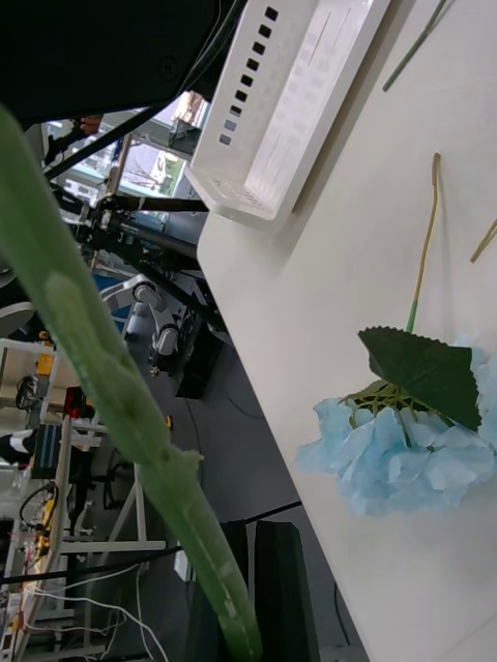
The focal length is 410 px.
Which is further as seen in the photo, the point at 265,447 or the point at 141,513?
the point at 141,513

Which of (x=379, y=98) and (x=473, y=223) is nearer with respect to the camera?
(x=473, y=223)

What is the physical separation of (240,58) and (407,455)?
0.69m

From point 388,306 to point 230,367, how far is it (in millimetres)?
2065

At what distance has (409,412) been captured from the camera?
0.881ft

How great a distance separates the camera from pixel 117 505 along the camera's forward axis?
148.85 inches

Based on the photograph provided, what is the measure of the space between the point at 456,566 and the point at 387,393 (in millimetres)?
129

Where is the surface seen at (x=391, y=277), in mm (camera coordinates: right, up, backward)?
(146, 54, -400)

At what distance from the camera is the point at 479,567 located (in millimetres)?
270

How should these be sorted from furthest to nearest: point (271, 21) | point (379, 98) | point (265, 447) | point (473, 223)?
point (265, 447), point (271, 21), point (379, 98), point (473, 223)

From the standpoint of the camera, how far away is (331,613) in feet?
4.31

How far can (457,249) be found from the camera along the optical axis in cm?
33.8

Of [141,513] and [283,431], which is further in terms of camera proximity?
[141,513]

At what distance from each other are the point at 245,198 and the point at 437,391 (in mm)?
548

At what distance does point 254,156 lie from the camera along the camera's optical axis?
0.76 m

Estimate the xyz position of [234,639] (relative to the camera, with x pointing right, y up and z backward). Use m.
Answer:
(-0.002, -0.058, -0.075)

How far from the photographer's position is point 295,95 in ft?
2.20

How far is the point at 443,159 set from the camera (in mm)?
371

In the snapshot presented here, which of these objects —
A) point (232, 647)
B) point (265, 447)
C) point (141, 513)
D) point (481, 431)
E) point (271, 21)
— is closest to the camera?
point (232, 647)

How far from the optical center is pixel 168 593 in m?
2.55

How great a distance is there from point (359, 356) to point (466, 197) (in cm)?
17.3

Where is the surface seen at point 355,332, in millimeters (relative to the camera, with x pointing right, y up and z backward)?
(119, 0, -429)

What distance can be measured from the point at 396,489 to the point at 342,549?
0.558 ft
